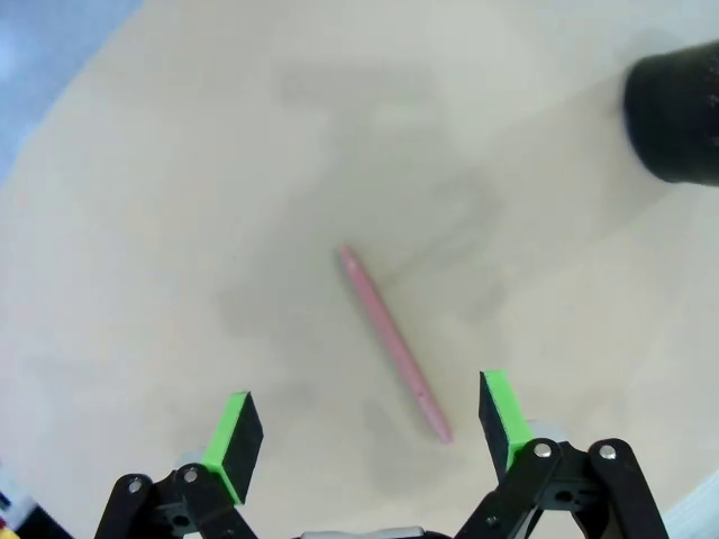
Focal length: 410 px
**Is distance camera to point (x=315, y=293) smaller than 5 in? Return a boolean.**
False

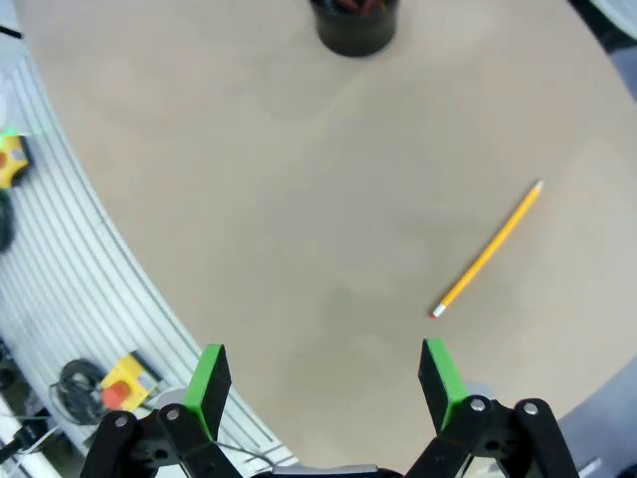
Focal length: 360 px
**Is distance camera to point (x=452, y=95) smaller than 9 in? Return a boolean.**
False

